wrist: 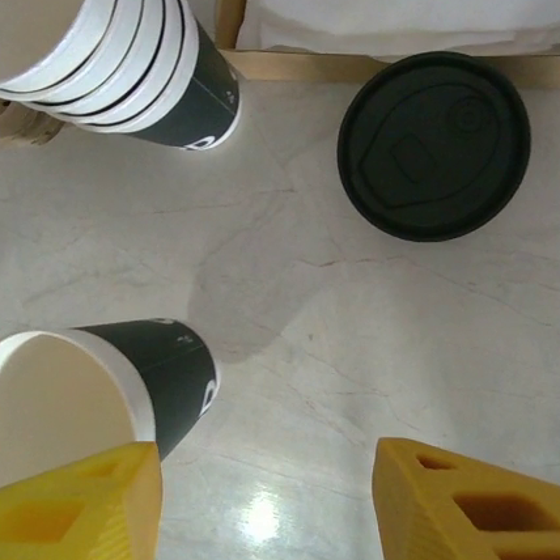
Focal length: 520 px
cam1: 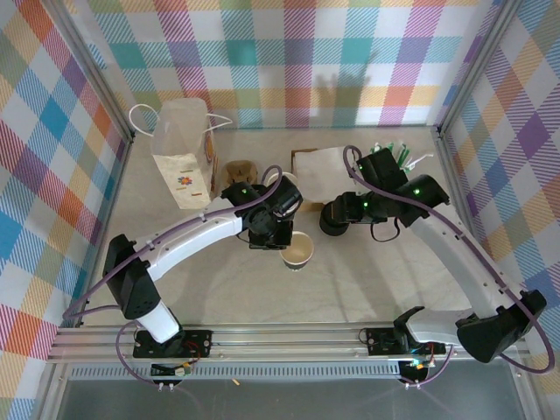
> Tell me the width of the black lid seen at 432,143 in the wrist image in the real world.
That'd be about 0.087 m.
